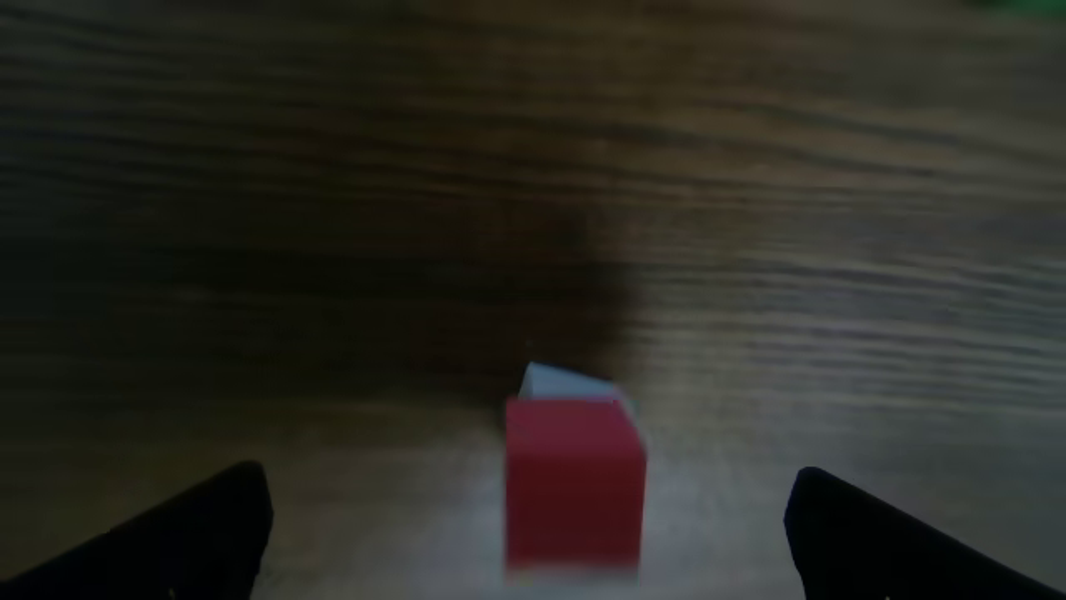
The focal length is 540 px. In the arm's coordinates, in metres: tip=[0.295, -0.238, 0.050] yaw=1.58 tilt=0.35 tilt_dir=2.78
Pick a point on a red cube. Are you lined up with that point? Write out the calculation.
Red cube: pixel (575, 449)
Going straight down, the gripper lands at: (522, 501)
Gap right in the picture ≈ 0.010 m
Gap up in the picture ≈ 0.009 m
Picture right, in the arm's axes = (cos(yaw), sin(yaw)) = (cos(1.58), sin(1.58)) = (-0.009, 1.000)
Picture up, in the arm's axes = (-sin(yaw), cos(yaw)) = (-1.000, -0.009)
Move = gap right × picture right + gap up × picture up = 0.010 × (-0.009, 1.000) + 0.009 × (-1.000, -0.009) = (-0.009, 0.010) m
Target = tip + move = (0.295, -0.238) + (-0.009, 0.010) = (0.286, -0.228) m
Length of the move = √((-0.009)² + 0.010²) = 0.013 m
Lined up (within 0.02 m)? 0.013 < 0.02, so yes
